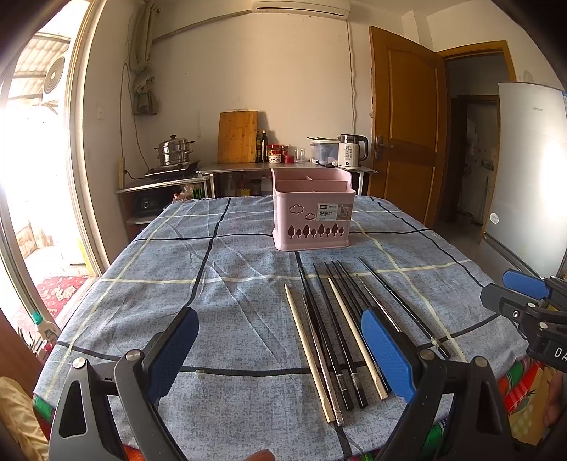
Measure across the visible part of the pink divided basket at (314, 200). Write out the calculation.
Real size ≈ 14.4 cm
Edges: (274, 209), (352, 208)
Apparent size = √((352 − 274)² + (209 − 208)²) = 78 px
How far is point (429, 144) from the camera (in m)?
1.348
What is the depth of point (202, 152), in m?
1.611
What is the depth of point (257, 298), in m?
0.282
